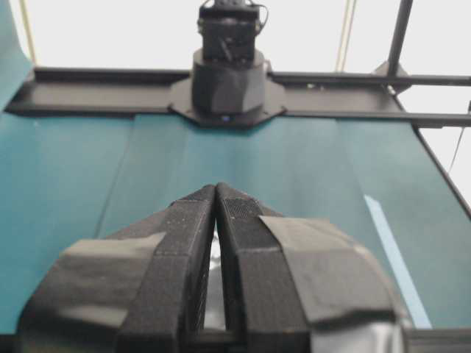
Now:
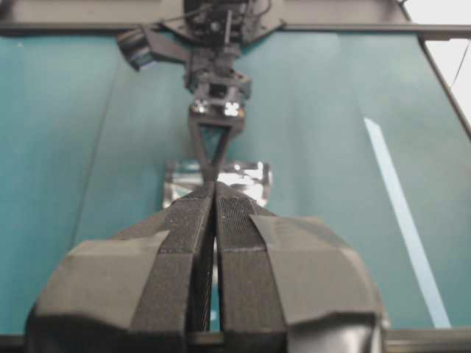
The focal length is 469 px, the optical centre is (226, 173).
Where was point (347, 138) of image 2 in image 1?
[348, 212]
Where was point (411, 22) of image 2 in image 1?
[404, 111]
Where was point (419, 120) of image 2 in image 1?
[418, 197]
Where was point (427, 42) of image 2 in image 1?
[421, 129]
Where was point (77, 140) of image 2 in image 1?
[84, 209]
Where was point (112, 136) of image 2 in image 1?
[118, 206]
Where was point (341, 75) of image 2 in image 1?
[340, 156]
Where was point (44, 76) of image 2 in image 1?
[56, 151]
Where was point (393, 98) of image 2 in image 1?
[391, 177]
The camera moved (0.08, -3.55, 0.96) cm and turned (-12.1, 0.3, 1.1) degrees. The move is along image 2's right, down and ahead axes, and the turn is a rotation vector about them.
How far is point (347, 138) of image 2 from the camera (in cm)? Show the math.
In image 1: (348, 212)
Lens distortion: small
Without the rotation = (348, 212) rotated by (12.1, -0.3, -1.1) degrees = (346, 110)
Disparity in y = 110 − 138 = -28 px
Pixels from centre = 110 − 173 = -63 px
Depth = (focal length × move down − pixels from centre × move ahead) / disparity = (469 × (-3.55) − (-63) × 0.96) / (-28) = (-1664.95 − (-60.48)) / (-28) = -1604.47 / (-28) = 57.3 cm
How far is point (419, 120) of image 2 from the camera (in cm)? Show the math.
In image 1: (418, 197)
Lens distortion: small
Without the rotation = (418, 197) rotated by (12.1, -0.3, -1.1) degrees = (417, 94)
Disparity in y = 94 − 120 = -26 px
Pixels from centre = 94 − 173 = -79 px
Depth = (focal length × move down − pixels from centre × move ahead) / disparity = (469 × (-3.55) − (-79) × 0.96) / (-26) = (-1664.95 − (-75.84)) / (-26) = -1589.11 / (-26) = 61.1 cm
